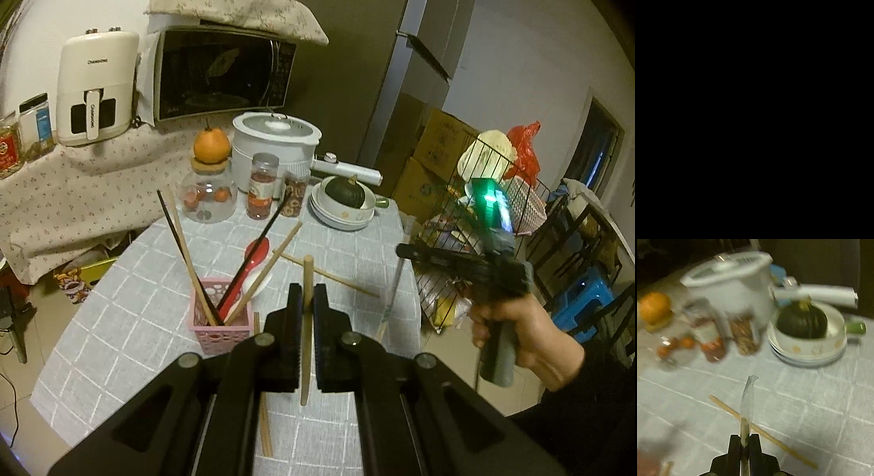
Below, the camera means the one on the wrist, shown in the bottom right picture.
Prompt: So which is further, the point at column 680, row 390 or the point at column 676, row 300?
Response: the point at column 676, row 300

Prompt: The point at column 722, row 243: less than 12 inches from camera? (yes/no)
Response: no

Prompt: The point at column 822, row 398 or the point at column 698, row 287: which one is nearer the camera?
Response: the point at column 822, row 398

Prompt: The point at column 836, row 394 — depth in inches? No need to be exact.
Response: 13 inches

